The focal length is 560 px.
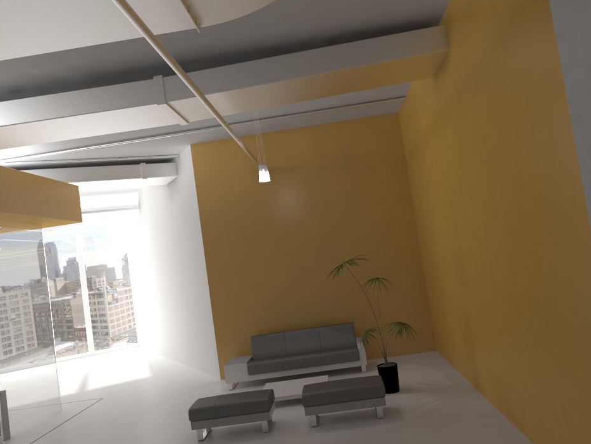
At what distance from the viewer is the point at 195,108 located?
6.83 m

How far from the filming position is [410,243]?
34.3 ft

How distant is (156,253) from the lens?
14.3 meters

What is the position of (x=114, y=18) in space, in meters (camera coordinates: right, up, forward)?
(-1.42, 1.60, 4.41)

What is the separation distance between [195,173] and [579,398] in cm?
814

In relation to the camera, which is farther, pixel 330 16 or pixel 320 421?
pixel 320 421

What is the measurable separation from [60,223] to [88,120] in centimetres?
428

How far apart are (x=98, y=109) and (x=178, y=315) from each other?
7.33 metres

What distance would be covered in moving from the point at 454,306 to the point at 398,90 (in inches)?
140

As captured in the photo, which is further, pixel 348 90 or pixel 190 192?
pixel 190 192

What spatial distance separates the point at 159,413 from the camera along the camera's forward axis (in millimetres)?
8598

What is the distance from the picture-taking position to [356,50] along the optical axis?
629cm

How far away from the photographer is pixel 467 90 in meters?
5.73

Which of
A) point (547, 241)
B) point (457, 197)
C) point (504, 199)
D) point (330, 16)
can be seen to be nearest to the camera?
point (547, 241)

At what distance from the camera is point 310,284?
10.5 m

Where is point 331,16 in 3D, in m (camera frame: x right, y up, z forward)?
(0.38, 2.16, 5.87)

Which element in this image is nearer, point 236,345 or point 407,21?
point 407,21

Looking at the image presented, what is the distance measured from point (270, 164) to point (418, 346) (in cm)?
437

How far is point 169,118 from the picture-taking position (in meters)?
7.07

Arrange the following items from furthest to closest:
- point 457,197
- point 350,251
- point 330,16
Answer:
point 350,251
point 457,197
point 330,16

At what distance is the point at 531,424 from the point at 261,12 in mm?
4734

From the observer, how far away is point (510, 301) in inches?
211

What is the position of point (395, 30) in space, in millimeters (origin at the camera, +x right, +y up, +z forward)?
(1168, 2233, 6501)
